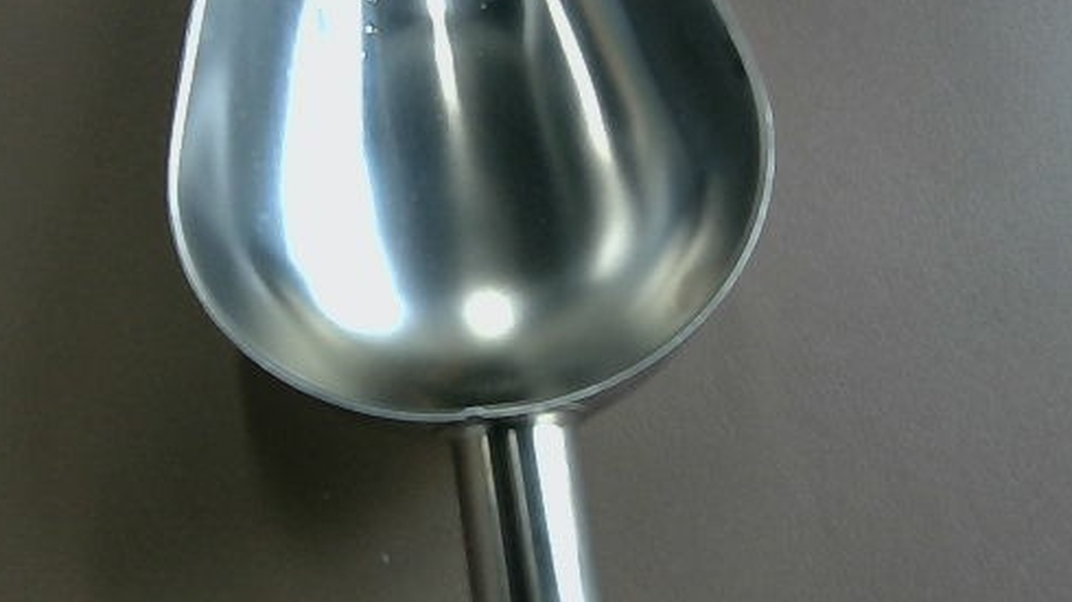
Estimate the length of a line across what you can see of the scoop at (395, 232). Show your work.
Real span ≈ 8.7 cm
Endpoints: (169, 186), (718, 298)
Apparent span = sqrt((718 - 169)^2 + (298 - 186)^2) = 560 px
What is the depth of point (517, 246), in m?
0.18
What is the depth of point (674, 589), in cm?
18.2
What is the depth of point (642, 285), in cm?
16.6
